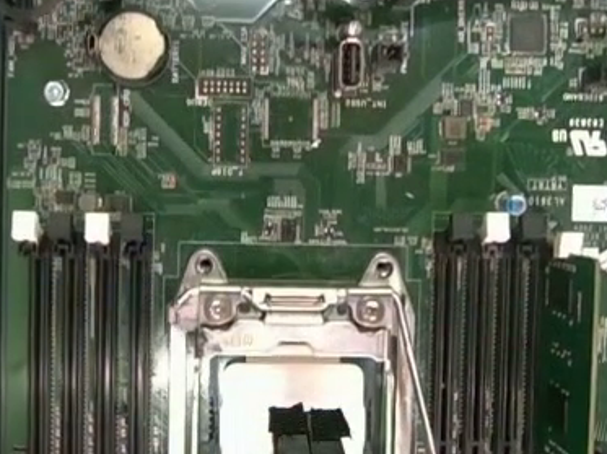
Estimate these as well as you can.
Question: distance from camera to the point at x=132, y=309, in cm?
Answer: 19.9 centimetres

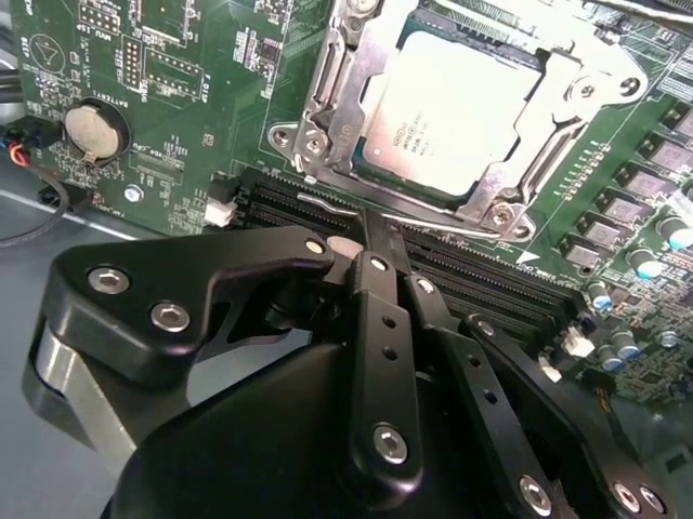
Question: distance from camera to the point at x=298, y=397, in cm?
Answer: 7.3 centimetres

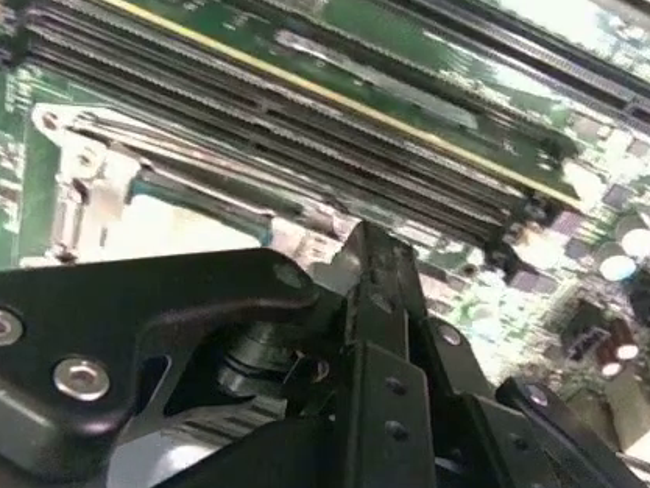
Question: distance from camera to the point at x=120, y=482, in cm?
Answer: 22.8 centimetres

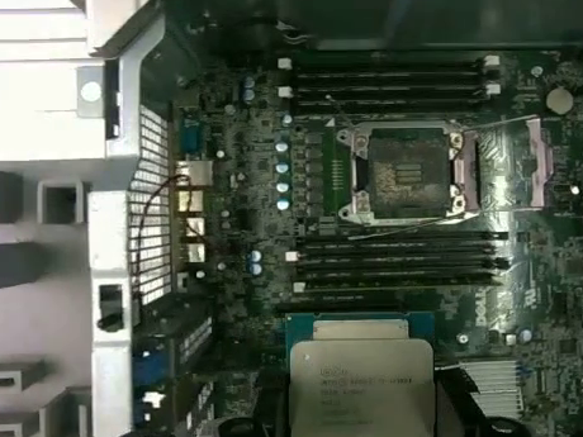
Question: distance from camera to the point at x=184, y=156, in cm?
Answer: 36.3 centimetres

